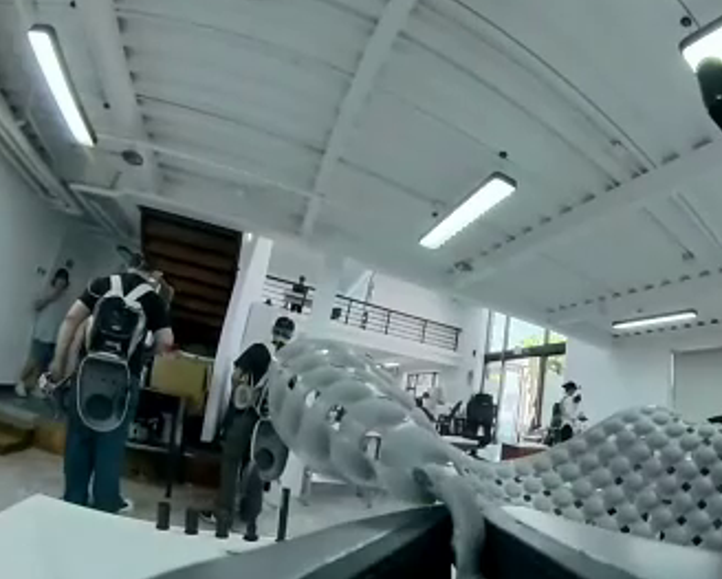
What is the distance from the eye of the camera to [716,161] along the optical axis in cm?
176.9

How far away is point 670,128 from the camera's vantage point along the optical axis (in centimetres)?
190.8

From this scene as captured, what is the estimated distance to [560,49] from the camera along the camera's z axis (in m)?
1.915

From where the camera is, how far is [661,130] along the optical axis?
1980 millimetres
